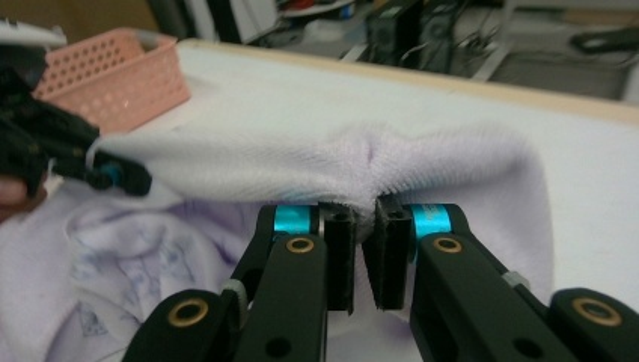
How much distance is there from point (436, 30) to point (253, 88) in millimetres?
1401

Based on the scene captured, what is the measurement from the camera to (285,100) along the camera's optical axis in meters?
0.447

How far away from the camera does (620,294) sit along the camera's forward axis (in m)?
0.196

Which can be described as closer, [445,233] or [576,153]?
[445,233]

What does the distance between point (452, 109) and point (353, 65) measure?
22.1cm

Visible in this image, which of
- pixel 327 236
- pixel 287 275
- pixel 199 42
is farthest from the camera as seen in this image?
pixel 199 42

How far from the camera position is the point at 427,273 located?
6.6 centimetres

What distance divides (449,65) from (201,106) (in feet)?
5.242

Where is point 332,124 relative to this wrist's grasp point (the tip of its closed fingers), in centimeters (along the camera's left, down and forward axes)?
(-0.7, -7.2, 27.1)

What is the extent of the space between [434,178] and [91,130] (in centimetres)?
23.6

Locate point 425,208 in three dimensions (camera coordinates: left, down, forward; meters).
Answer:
(-0.028, 0.007, 0.085)

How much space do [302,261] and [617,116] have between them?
429mm

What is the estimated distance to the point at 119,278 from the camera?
209 mm

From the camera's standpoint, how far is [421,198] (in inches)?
4.01

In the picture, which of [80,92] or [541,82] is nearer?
[80,92]

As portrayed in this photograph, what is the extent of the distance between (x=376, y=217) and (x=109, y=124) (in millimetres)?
450

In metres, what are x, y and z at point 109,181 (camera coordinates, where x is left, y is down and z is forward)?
(0.136, 0.001, 0.211)

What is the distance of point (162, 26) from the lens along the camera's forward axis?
134.2 cm

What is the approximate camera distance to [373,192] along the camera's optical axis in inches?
3.66

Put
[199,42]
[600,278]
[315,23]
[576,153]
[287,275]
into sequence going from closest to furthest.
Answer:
1. [287,275]
2. [600,278]
3. [576,153]
4. [199,42]
5. [315,23]

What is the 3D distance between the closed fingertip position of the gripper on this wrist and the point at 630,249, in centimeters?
22.7

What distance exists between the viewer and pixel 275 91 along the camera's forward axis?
1.554 ft

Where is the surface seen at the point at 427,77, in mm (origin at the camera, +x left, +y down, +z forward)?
(-158, -150, 477)

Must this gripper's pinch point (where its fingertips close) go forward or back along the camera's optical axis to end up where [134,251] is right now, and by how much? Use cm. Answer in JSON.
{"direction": "forward", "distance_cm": 9.7}

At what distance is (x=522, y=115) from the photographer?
0.342 meters

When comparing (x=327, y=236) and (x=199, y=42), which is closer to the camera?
(x=327, y=236)

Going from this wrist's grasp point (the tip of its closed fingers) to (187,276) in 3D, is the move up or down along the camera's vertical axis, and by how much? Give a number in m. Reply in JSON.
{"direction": "down", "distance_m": 0.052}
